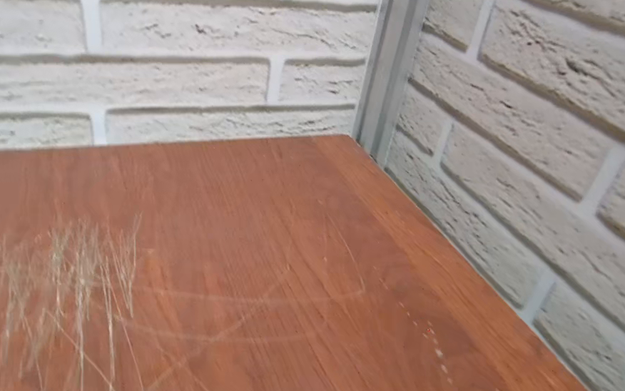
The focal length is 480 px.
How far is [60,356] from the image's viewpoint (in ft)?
0.764

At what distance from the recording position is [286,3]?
1.539 ft

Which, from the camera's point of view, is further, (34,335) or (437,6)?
(437,6)

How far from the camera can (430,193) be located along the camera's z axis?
0.497m

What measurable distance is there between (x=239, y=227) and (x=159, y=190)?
0.081 m

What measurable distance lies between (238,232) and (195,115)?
16.9 cm

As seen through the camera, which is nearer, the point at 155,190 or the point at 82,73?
the point at 155,190

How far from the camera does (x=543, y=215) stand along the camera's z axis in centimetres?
37.5

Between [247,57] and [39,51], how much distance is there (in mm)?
185

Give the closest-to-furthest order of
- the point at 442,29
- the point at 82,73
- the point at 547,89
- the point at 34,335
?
the point at 34,335, the point at 547,89, the point at 82,73, the point at 442,29

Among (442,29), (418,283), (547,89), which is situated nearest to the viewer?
(418,283)

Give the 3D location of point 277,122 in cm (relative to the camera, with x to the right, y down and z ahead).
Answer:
(-4.2, -7.0, 52.2)

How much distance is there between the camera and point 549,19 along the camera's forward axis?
1.214ft

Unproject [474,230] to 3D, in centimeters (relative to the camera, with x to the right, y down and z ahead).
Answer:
(13.7, 3.1, 44.3)

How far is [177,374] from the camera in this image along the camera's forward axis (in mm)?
240

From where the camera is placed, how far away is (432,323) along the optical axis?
0.312m

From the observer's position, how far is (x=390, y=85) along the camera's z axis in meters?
0.527

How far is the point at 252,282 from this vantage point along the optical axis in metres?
0.313

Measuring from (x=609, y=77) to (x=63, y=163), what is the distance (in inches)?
15.77

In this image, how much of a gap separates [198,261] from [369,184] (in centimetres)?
19.2

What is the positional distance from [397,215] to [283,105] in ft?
0.571

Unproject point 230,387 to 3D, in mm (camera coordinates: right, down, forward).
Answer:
(-44, 95, 241)

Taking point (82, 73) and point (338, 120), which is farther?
point (338, 120)
